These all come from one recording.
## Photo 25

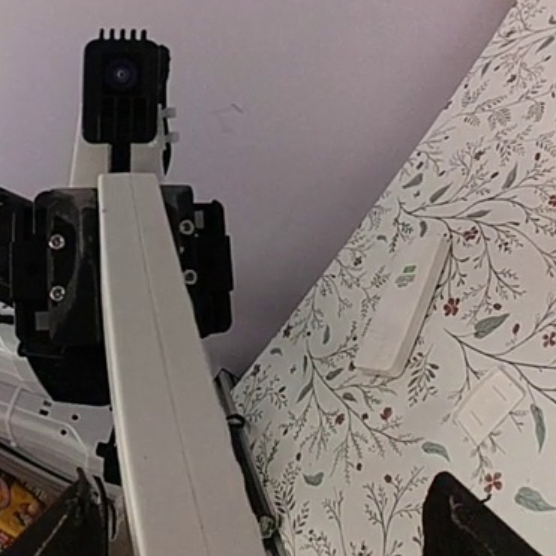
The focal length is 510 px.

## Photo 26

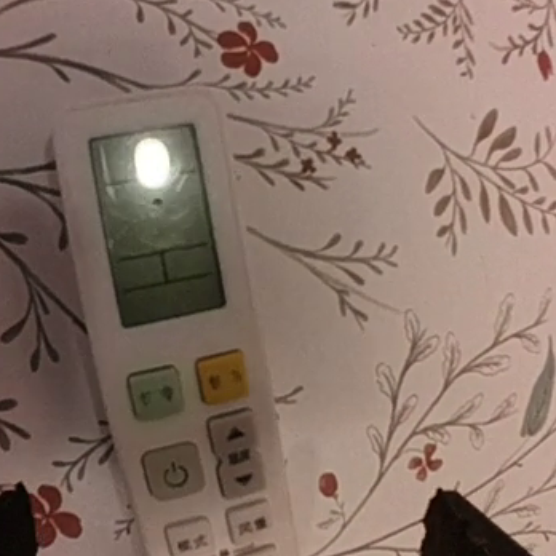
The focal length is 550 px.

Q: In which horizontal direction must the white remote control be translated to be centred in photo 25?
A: Left.
